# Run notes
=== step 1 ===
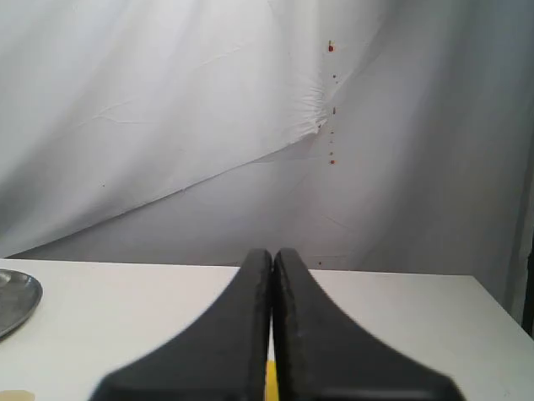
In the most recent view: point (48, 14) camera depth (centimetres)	78
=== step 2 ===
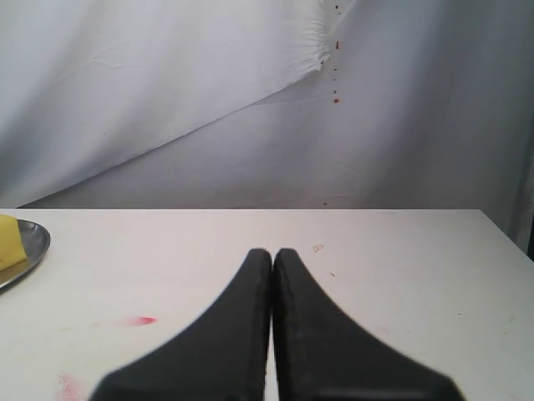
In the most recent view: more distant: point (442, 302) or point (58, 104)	point (58, 104)
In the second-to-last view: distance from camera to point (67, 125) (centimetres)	86
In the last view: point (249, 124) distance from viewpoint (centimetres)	86
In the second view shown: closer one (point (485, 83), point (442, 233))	point (442, 233)
